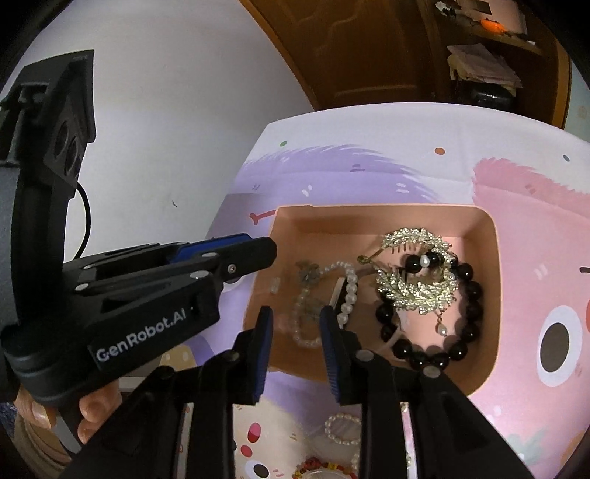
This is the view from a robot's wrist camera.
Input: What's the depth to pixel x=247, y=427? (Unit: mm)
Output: The depth is 166 mm.
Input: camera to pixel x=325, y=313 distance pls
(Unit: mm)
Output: Its depth is about 111 mm.
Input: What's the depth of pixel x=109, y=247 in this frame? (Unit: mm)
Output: 514 mm or so.
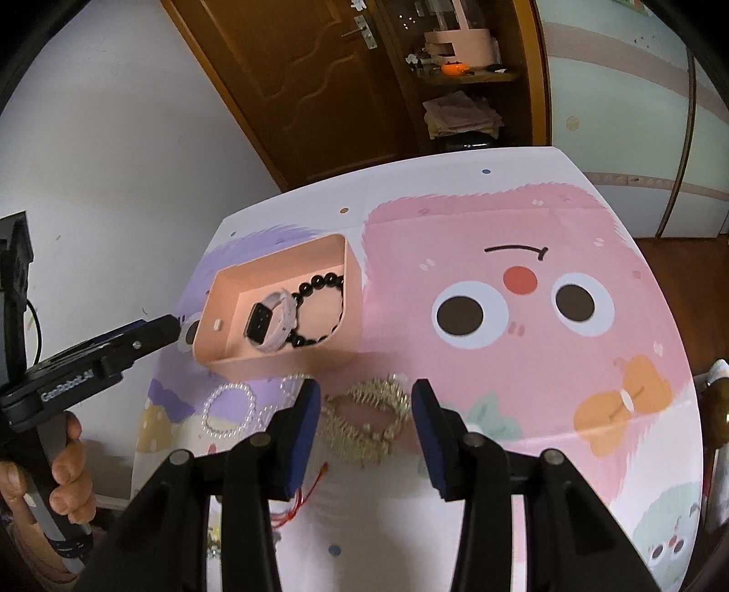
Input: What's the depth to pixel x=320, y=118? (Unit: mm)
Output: The depth is 1156 mm.
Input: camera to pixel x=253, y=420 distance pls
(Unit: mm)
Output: Its depth is about 238 mm.
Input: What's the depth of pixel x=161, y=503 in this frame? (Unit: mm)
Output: 46 mm or so.
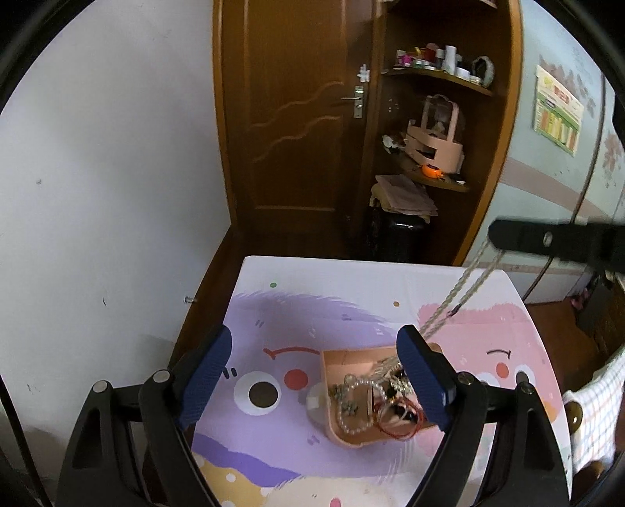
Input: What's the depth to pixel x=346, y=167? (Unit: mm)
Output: The depth is 1342 mm.
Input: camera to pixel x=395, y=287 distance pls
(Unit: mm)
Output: Its depth is about 441 mm.
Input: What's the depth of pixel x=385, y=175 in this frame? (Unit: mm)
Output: 1299 mm or so.
